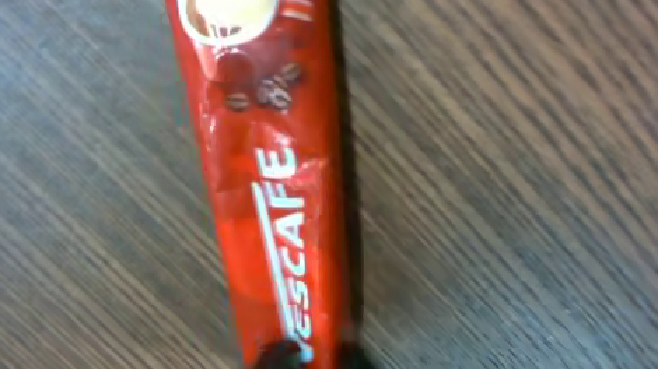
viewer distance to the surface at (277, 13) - 7.7cm
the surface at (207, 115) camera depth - 8.2cm
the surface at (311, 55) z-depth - 8.0cm
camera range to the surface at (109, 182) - 9.6cm
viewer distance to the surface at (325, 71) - 8.1cm
